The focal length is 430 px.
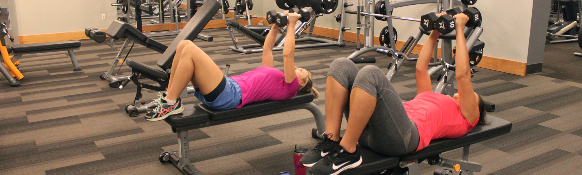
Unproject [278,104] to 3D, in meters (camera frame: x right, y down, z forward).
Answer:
(-0.07, 0.09, 2.25)

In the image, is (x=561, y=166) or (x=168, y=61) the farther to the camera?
(x=168, y=61)

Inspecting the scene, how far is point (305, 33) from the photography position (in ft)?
23.4

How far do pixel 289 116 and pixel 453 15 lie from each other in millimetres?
1548

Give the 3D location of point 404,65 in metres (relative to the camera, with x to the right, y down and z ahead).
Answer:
(1.24, -0.24, 4.72)

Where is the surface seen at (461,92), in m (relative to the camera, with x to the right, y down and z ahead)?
(0.65, 0.02, 1.66)

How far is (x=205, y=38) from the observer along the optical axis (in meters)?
6.22

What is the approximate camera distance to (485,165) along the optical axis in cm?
222

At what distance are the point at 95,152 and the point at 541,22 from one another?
12.9 ft

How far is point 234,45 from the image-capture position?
5512 millimetres

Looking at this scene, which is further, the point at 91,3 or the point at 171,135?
the point at 91,3

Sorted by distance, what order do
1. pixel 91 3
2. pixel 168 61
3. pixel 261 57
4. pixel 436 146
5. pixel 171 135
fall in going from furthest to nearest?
pixel 91 3
pixel 261 57
pixel 168 61
pixel 171 135
pixel 436 146

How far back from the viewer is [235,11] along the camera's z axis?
7.12 metres

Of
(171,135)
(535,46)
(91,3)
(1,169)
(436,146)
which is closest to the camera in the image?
(436,146)

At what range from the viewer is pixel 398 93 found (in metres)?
3.57

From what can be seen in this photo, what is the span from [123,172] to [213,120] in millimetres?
550

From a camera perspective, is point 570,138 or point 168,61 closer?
point 570,138

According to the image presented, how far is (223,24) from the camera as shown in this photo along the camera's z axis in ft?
26.2

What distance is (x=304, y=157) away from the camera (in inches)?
63.6

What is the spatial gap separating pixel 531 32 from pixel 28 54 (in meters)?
5.73

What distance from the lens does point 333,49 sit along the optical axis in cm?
566

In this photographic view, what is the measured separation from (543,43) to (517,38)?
26 cm

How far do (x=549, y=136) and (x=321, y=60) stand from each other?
2704 mm
